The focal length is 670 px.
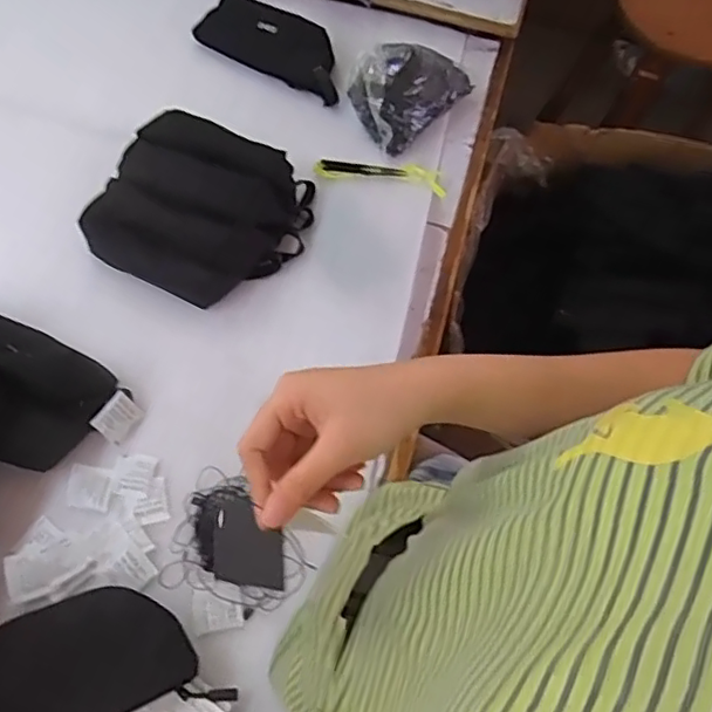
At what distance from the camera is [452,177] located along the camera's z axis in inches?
33.26

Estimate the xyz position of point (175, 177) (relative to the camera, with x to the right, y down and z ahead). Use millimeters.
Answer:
(-194, -191, 679)

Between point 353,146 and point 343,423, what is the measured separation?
1.794 feet

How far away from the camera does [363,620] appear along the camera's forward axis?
0.44 m

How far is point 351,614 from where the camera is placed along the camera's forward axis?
0.46 m

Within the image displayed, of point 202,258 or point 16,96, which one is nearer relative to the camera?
point 202,258

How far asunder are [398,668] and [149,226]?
494 millimetres

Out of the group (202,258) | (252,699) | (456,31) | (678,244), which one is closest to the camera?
(252,699)

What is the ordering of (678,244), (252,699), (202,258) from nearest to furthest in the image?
(252,699) < (202,258) < (678,244)

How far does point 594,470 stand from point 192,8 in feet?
2.70

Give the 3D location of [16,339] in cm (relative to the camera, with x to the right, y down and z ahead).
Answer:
(-33.1, -1.8, 61.9)

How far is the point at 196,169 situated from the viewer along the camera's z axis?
67.9cm

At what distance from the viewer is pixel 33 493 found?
1.971 ft

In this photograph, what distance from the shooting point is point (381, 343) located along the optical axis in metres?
0.73

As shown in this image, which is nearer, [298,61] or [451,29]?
[298,61]

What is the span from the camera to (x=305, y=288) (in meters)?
0.73

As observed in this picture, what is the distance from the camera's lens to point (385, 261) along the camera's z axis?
2.467 feet

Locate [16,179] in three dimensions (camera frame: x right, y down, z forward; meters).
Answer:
(-0.421, -0.219, 0.772)

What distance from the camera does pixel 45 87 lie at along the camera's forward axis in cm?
83.1

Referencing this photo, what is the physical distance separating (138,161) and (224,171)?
0.09 meters

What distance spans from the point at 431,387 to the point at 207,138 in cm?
44.4

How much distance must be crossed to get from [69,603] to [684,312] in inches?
39.70

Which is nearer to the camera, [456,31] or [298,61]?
[298,61]
